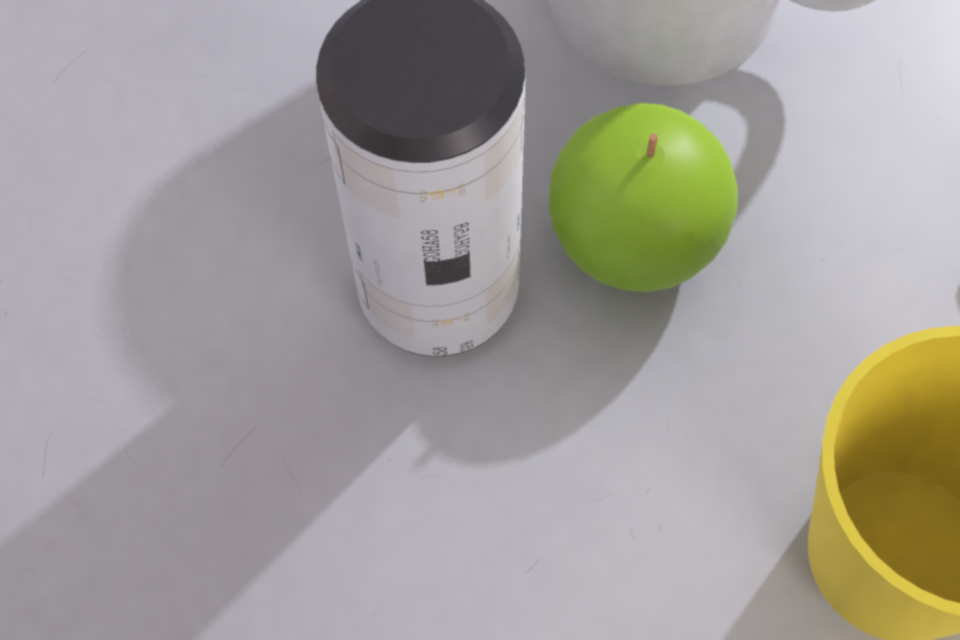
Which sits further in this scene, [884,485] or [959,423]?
[884,485]

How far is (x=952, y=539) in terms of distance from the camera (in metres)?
0.461

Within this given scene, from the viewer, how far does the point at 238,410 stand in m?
0.484

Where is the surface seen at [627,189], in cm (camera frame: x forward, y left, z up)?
(45.5, -4.4, 3.9)

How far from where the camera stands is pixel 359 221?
1.369 ft

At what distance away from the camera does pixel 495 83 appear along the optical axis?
0.376m

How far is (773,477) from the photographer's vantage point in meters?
0.473

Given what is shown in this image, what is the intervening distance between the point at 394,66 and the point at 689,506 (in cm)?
17.5

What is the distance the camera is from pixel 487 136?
0.374 m

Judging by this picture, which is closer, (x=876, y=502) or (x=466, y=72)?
(x=466, y=72)

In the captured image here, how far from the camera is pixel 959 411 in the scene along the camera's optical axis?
43.4cm

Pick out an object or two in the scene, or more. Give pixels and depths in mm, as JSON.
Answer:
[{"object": "can", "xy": [428, 165], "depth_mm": 374}]

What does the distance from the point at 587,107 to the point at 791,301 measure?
0.099 meters

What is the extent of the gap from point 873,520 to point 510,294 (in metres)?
0.132

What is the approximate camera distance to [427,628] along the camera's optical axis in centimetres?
45.5

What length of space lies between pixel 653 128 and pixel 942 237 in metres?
0.116

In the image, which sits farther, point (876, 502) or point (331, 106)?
point (876, 502)

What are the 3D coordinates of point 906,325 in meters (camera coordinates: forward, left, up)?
(0.494, -0.139, -0.002)
